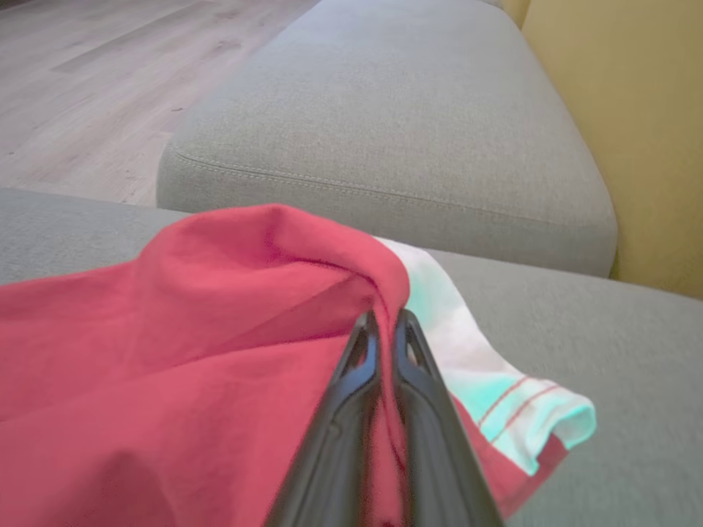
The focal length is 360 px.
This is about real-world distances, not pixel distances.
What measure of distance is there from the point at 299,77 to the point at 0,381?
47.5 cm

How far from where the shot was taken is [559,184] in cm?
40.9

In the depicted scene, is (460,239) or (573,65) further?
(573,65)

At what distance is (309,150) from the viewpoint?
0.410 metres

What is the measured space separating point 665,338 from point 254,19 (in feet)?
7.549

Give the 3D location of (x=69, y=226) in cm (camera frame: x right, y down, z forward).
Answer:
(-19.2, -2.5, 26.0)

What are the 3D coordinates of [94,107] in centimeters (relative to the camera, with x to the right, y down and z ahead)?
(-78.5, -47.7, 118.6)

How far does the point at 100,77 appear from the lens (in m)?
1.341

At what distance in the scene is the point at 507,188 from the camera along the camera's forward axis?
395mm

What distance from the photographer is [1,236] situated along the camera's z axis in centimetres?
24.6

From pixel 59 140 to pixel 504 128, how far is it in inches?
45.01

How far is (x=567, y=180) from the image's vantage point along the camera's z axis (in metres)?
0.414

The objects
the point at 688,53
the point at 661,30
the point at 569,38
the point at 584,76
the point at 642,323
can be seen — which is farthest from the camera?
the point at 569,38

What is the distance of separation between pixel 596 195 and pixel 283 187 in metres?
0.363

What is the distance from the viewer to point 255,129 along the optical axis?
0.425 meters

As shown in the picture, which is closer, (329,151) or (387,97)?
(329,151)

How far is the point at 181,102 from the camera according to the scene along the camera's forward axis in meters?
1.243

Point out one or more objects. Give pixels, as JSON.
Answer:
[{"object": "garment", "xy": [168, 352]}]
